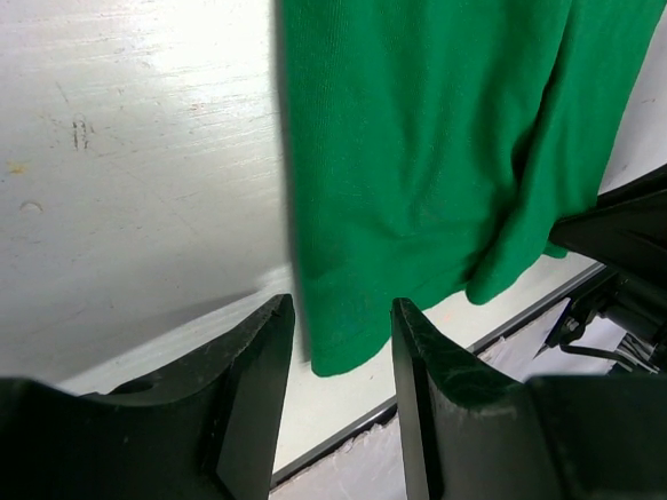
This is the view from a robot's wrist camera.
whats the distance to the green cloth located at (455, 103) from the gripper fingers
85 mm.

